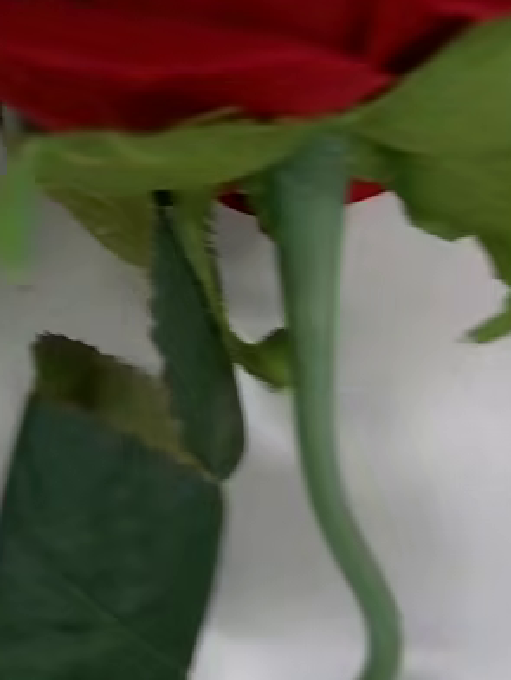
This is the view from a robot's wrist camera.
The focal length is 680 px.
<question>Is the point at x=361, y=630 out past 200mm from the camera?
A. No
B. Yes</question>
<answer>A</answer>
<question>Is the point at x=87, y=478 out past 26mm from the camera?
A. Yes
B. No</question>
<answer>A</answer>
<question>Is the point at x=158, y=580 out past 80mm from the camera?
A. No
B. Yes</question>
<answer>A</answer>
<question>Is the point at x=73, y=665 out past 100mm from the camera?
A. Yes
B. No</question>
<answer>B</answer>
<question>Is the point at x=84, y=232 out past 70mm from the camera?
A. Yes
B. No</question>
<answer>A</answer>
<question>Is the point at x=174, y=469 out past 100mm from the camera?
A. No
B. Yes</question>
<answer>A</answer>
